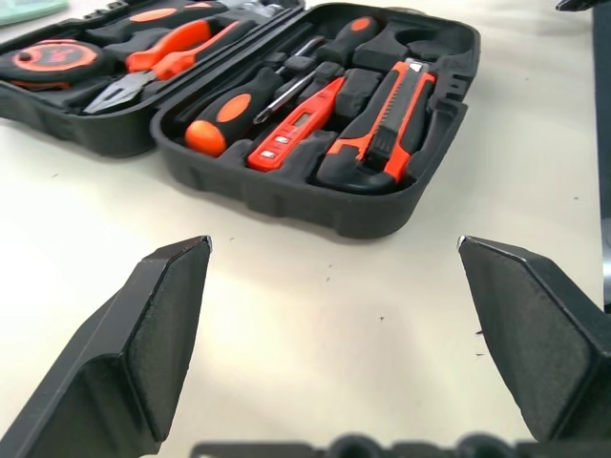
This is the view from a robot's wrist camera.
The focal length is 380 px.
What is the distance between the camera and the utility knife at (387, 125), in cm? Approx. 20.1 centimetres.
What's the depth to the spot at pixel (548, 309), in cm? Approx. 6.7 centimetres.
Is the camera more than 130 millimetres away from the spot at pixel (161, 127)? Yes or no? Yes.
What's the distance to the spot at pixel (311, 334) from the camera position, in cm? Approx. 14.1 centimetres.
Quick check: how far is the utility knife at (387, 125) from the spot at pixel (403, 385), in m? Approx. 0.131 metres.
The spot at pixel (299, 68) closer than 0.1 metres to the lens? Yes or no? No.
